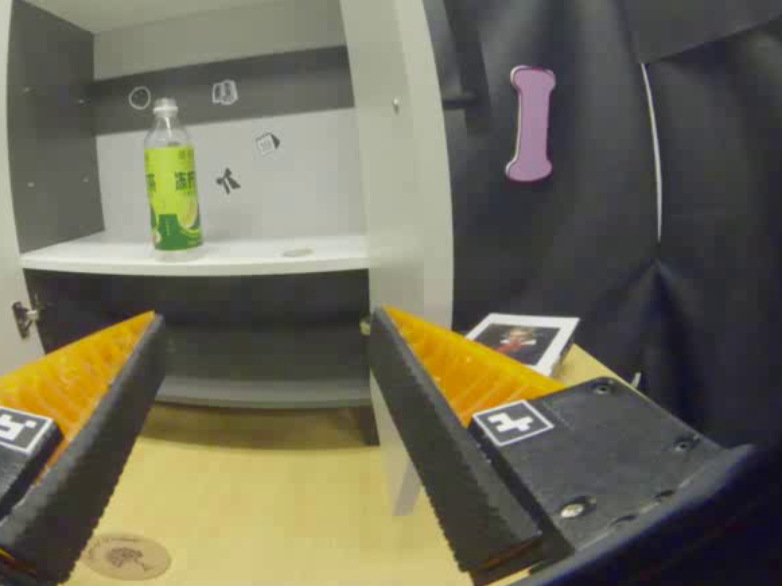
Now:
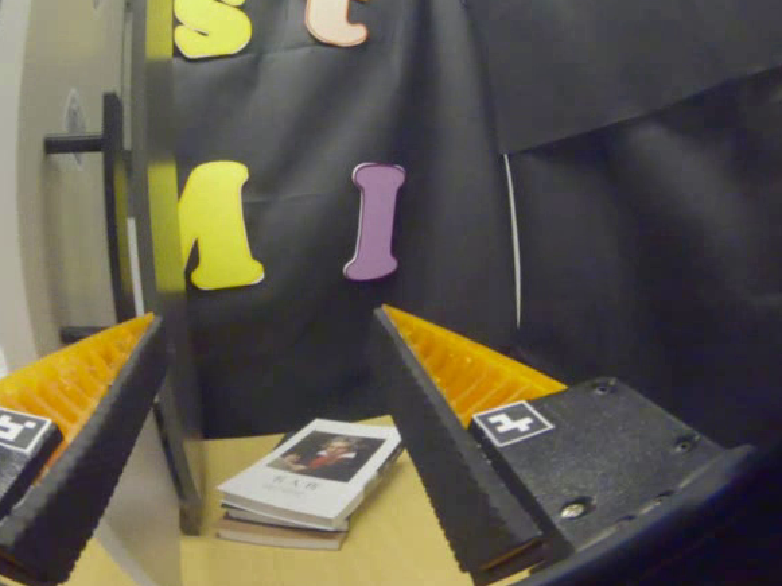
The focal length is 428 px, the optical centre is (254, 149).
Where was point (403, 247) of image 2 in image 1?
[557, 150]
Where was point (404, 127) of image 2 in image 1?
[552, 35]
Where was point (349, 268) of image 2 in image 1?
[510, 169]
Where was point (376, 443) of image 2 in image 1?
[552, 331]
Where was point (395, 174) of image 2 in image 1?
[546, 78]
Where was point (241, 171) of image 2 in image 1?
hidden
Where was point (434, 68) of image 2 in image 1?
out of view
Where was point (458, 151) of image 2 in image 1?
[599, 60]
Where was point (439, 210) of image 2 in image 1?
[587, 116]
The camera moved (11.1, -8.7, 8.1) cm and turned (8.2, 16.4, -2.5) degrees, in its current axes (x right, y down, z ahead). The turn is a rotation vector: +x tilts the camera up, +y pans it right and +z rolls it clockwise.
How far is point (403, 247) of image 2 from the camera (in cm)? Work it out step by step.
Same point in image 1: (557, 150)
Lens distortion: too large to triangulate
Depth: about 87.1 cm
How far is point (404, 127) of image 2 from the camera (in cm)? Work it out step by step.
Same point in image 1: (552, 35)
Lens distortion: too large to triangulate
Depth: about 91.3 cm
